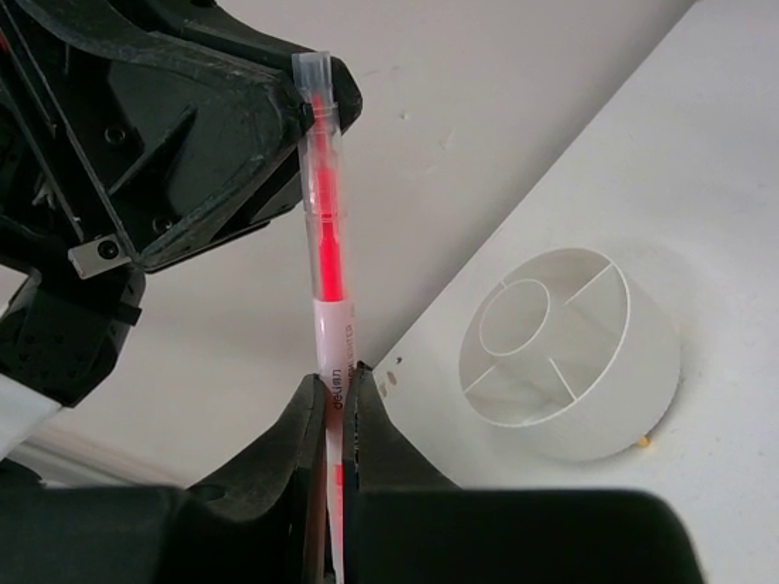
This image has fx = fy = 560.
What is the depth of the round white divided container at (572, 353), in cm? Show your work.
True size ~ 13.1 cm
Opposite edges: (502, 429), (641, 290)
Size in the image = sqrt((641 - 502)**2 + (429 - 290)**2) = 197 px
Distance from the camera = focal length * true size / size in the image = 560 * 13.1 / 197 = 37.2 cm
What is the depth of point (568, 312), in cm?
39.1
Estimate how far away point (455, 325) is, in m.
0.646
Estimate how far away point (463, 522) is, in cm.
3.2
